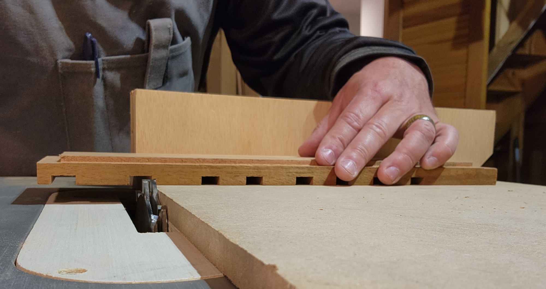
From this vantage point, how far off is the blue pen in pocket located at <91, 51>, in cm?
Depth: 49.3cm.

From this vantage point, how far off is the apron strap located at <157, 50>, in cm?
Depth: 51.0cm.

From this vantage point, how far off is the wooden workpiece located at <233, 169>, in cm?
Depth: 34.4cm.

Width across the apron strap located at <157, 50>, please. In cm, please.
Approximately 2.3cm.

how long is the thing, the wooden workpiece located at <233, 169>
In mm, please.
310mm, roughly.

